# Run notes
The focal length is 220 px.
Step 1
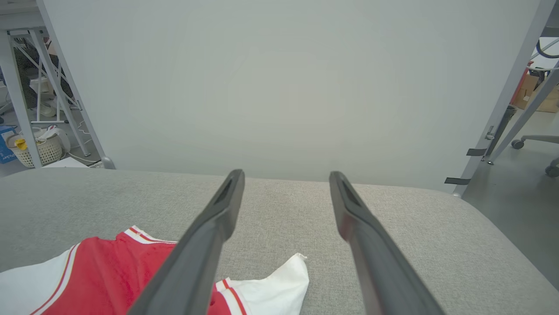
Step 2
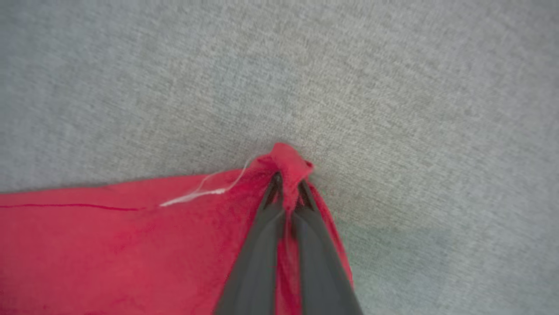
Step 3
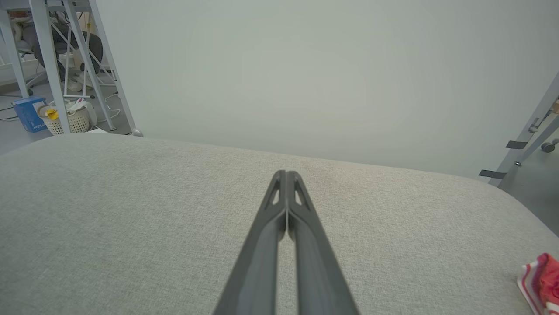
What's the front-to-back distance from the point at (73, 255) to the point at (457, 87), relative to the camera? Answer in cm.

About 22.3cm further away.

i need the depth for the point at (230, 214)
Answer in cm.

That's 27.6cm.

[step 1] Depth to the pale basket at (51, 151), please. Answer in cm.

Estimated at 111.7cm.

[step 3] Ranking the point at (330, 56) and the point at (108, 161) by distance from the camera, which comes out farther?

The point at (330, 56) is farther.

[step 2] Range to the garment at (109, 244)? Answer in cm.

It's roughly 9.5cm from the lens.

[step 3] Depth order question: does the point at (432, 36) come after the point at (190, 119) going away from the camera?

no

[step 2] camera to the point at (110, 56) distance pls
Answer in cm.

Its depth is about 7.7cm.

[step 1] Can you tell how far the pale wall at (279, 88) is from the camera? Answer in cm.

50.5cm from the camera.

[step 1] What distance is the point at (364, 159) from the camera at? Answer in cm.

Estimated at 55.6cm.

